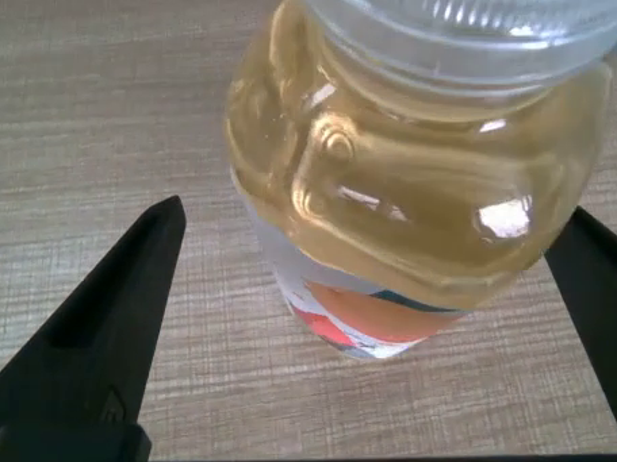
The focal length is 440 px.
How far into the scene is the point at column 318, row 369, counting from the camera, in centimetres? around 17.9cm
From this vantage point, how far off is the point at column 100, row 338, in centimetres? around 7.9cm
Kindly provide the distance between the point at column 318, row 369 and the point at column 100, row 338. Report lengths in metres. around 0.114m
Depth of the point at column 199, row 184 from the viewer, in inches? around 8.3in
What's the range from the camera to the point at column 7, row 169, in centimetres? around 21.8cm
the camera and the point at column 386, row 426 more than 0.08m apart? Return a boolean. true
